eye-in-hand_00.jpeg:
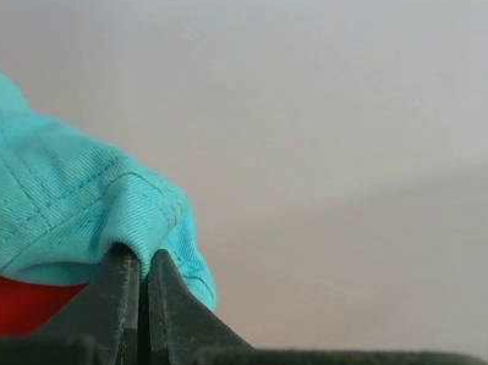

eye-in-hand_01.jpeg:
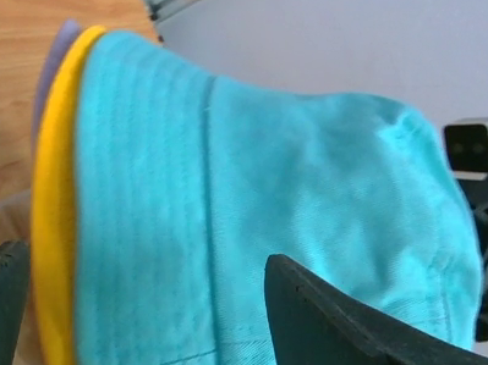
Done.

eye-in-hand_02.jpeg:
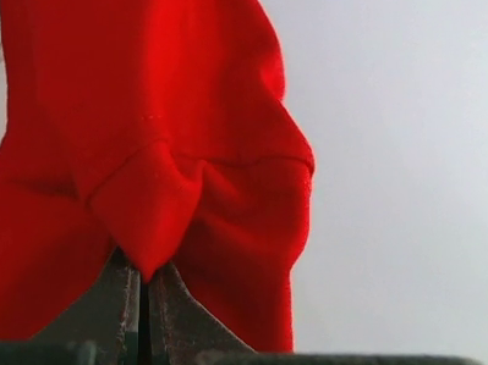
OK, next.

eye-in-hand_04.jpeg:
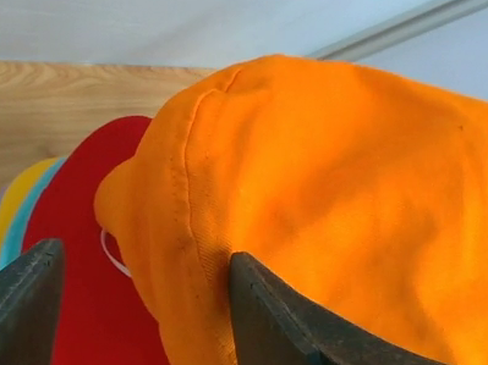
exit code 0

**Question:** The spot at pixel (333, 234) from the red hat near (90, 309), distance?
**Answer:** 15.2 cm

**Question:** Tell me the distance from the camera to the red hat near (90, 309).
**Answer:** 26.7 cm

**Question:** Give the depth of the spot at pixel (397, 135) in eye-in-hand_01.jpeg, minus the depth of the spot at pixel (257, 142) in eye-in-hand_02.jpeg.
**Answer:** 6.9 cm

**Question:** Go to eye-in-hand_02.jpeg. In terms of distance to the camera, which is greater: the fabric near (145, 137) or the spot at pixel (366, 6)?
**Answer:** the spot at pixel (366, 6)

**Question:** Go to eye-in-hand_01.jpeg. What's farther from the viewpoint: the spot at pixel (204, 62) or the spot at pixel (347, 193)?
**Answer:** the spot at pixel (204, 62)

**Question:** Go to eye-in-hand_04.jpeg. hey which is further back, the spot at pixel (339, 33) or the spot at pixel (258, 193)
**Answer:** the spot at pixel (339, 33)

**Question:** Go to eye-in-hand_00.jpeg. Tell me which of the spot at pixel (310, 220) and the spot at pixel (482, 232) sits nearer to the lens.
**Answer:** the spot at pixel (310, 220)

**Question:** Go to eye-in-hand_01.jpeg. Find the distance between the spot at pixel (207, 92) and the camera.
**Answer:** 20.5 cm

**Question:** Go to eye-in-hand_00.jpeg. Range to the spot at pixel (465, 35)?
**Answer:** 44.9 cm

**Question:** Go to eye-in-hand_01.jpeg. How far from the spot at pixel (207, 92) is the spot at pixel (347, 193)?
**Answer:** 6.4 cm

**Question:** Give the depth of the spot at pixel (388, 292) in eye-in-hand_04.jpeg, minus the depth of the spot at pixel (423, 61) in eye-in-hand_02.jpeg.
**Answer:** -64.1 cm

